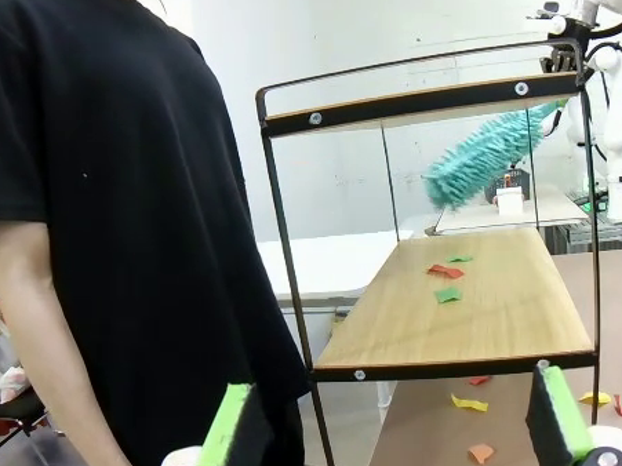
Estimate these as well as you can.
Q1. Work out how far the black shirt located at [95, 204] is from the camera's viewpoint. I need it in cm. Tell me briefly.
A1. In this image, the depth of the black shirt located at [95, 204] is roughly 41.0 cm.

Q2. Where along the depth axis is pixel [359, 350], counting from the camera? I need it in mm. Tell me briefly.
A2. In camera coordinates, pixel [359, 350] has a depth of 360 mm.

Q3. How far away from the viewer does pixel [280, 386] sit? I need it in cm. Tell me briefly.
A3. Pixel [280, 386] has a depth from the camera of 59.2 cm.

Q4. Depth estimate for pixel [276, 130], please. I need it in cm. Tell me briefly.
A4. Looking through the camera, pixel [276, 130] is about 31.8 cm away.

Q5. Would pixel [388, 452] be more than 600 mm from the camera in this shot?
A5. Nope

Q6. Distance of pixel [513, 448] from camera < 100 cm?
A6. Yep

